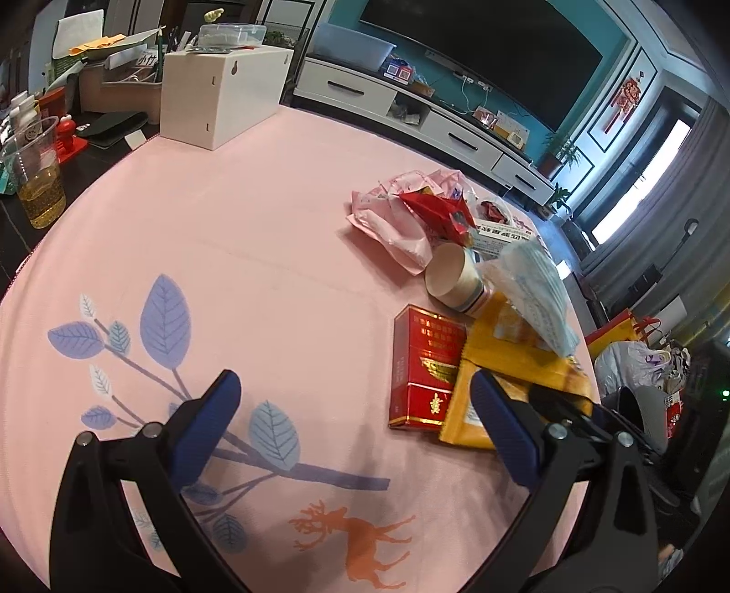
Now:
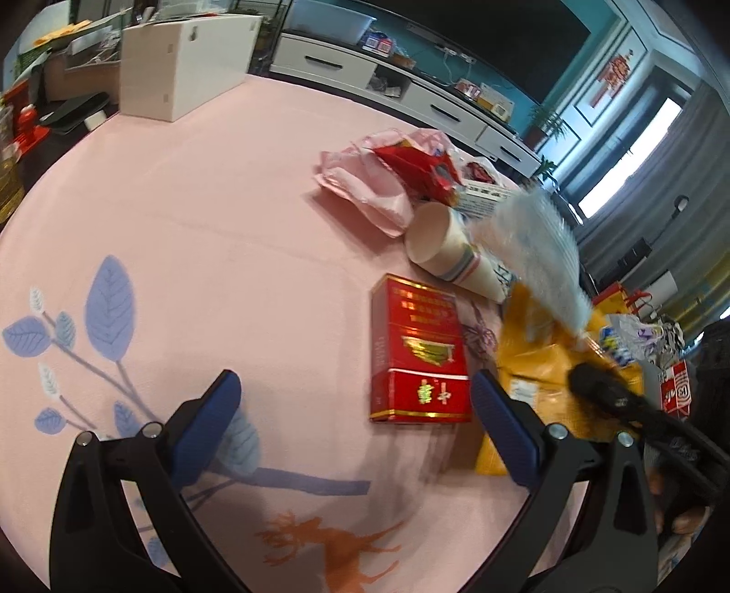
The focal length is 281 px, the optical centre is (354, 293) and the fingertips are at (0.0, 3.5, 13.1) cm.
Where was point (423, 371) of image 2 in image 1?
[436, 386]
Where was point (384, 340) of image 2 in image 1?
[404, 359]
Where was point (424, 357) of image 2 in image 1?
[437, 375]
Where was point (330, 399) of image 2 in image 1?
[357, 408]
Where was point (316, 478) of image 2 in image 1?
[344, 474]
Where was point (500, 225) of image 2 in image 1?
[503, 266]
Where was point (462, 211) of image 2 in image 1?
[476, 249]
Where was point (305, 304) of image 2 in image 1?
[339, 328]
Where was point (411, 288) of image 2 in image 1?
[429, 318]
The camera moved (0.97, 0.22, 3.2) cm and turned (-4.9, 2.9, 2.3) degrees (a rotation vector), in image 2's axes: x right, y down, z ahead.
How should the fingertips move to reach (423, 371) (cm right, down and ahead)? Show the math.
Match in image 1: (436, 386)
Lens distortion: too large to triangulate
Depth: about 14.8 cm
Right of the camera: about 3.8 cm
Down from the camera: about 4.3 cm
Offset = (right, down, depth) - fingertips = (3.8, 4.3, 14.8) - (0.0, 3.5, 13.1) = (3.8, 0.8, 1.7) cm
Would the fingertips close on that exact spot? maybe
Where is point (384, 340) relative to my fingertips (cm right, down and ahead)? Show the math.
Match in image 1: (404, 359)
Lens distortion: small
Corrected for the turn = (404, 359) rotated by (4.9, -2.9, -2.3) degrees = (391, 332)
Disparity in y = 332 - 340 = -8 px, too small to triangulate
Depth: about 15.4 cm
Right of the camera = (x - centre x) * depth / focal length = (384 - 354) * 15.4 / 281 = 1.6 cm
Down from the camera = (y - centre y) * depth / focal length = (340 - 293) * 15.4 / 281 = 2.6 cm
Offset = (right, down, depth) - fingertips = (1.6, 2.6, 15.4) - (0.0, 3.5, 13.1) = (1.6, -0.9, 2.3) cm
Would the fingertips close on that exact spot? no
